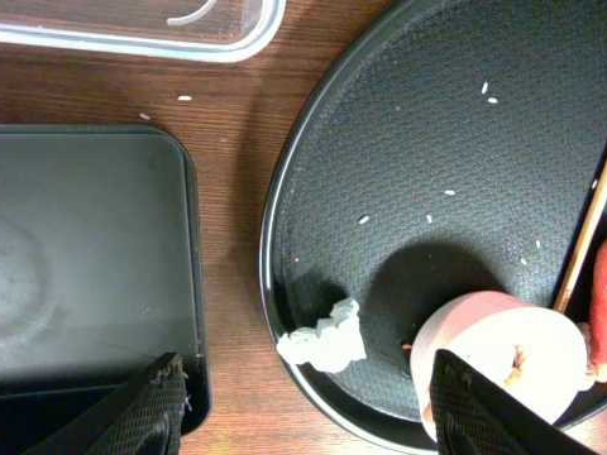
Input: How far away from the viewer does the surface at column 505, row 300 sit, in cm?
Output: I'd say 27.6 cm.
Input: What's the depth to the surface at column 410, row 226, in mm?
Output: I'd estimate 268 mm.
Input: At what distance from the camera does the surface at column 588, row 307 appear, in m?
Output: 0.314 m or so.
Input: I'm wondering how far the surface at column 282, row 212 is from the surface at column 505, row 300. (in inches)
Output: That's roughly 6.4 in.
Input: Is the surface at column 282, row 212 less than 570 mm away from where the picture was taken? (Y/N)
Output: Y
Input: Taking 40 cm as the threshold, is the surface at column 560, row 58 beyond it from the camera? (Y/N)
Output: N
